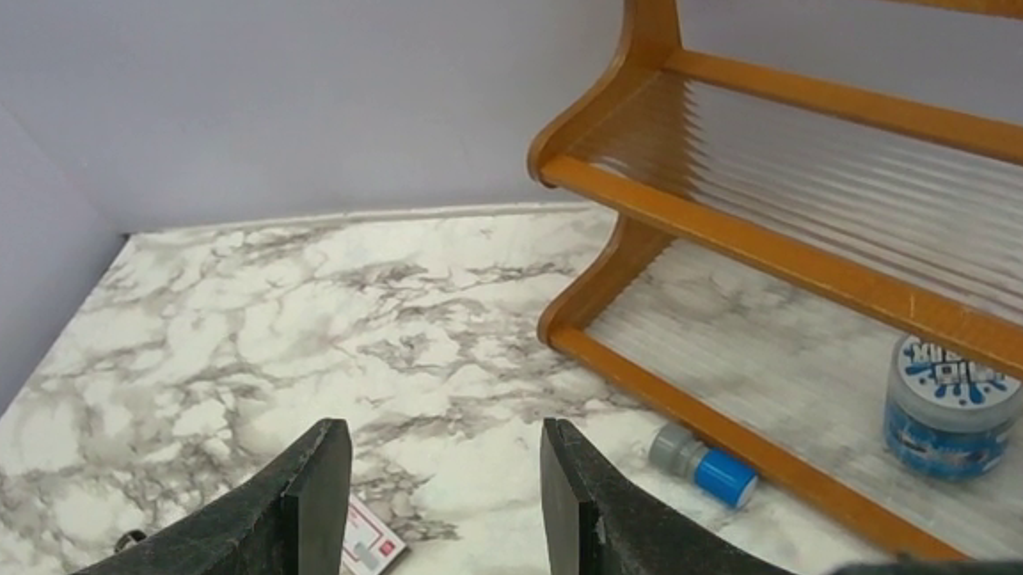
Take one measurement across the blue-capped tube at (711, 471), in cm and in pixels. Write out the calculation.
Real size ≈ 6.7 cm
Opposite edges: (653, 439), (750, 492)
Size in pixels = sqrt((750 - 653)^2 + (492 - 439)^2) = 111 px
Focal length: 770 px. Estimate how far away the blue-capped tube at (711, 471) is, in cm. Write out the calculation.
Distance = focal length * real size / size in pixels = 770 * 6.7 / 111 = 46.5 cm
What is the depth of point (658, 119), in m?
0.53
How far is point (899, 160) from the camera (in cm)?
43.8
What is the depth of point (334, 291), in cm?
74.9
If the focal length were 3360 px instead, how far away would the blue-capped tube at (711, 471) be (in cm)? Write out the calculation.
Distance = focal length * real size / size in pixels = 3360 * 6.7 / 111 = 202.8 cm
